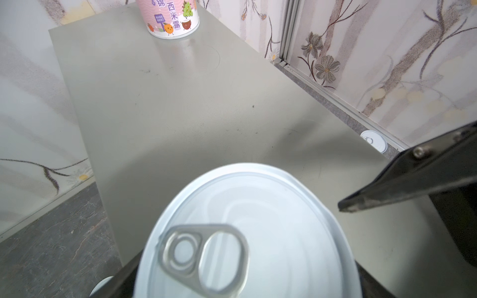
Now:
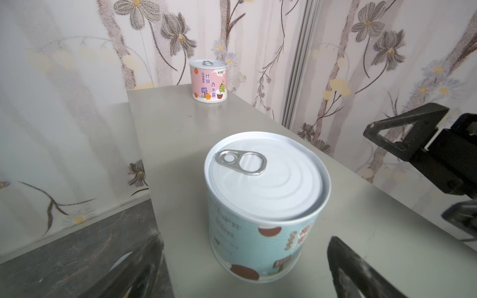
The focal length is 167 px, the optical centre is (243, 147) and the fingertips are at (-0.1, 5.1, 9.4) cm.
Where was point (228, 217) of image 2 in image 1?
out of view
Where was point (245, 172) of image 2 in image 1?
[210, 292]
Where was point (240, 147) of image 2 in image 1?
[204, 211]
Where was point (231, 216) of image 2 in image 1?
out of view
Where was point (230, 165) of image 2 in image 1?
[184, 275]
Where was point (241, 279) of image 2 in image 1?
out of view
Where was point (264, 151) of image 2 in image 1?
[246, 220]
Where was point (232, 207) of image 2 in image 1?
out of view
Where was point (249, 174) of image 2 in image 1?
[217, 297]
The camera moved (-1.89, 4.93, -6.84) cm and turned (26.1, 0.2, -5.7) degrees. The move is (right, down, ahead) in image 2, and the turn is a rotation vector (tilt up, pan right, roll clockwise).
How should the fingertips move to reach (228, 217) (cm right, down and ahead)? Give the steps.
Match in image 1: out of view, so can't triangulate
Depth ≈ 8.4 cm
Right of the camera = (x - centre x) · depth / focal length = (228 - 243) · 8.4 / 167 = -0.8 cm
Down from the camera = (y - centre y) · depth / focal length = (217 - 147) · 8.4 / 167 = 3.5 cm
From the fingertips = (right, down, depth) - fingertips = (-0.8, 3.5, 8.4) - (-0.1, 5.1, 9.4) = (-0.7, -1.6, -1.0) cm
Between the fingers? no
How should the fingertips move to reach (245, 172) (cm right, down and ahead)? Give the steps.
Match in image 1: (210, 292)
Lens distortion: small
Corrected for the turn = (210, 292) rotated by (-26.1, -0.2, 5.7) degrees = (145, 531)
Parallax in y = 531 - 172 = 359 px
Pixels from centre = 531 - 147 = 384 px
Depth = (focal length · move down - pixels from centre · move ahead) / parallax = (167 · 4.93 - 384 · (-6.84)) / 359 = (823.31 - (-2626.56)) / 359 = 3449.87 / 359 = 9.6 cm
Right of the camera = (x - centre x) · depth / focal length = (245 - 243) · 9.6 / 167 = 0.1 cm
Down from the camera = (y - centre y) · depth / focal length = (172 - 147) · 9.6 / 167 = 1.4 cm
From the fingertips = (right, down, depth) - fingertips = (0.1, 1.4, 9.6) - (-0.1, 5.1, 9.4) = (0.2, -3.7, 0.2) cm
Between the fingers? no
